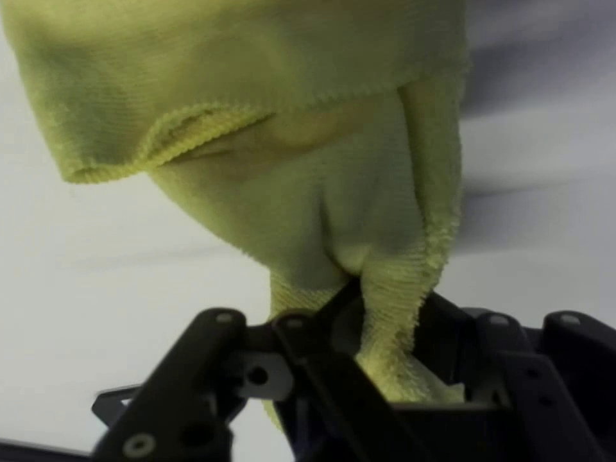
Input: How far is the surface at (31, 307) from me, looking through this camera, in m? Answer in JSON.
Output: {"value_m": 0.288}
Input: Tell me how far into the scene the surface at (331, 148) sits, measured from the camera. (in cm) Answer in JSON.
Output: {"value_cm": 13.7}
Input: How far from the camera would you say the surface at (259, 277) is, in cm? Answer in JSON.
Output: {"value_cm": 25.3}
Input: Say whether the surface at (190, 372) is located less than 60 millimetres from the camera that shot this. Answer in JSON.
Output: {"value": false}
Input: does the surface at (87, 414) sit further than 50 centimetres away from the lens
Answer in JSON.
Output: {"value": false}
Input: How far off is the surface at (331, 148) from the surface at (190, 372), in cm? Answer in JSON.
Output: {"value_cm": 7.3}
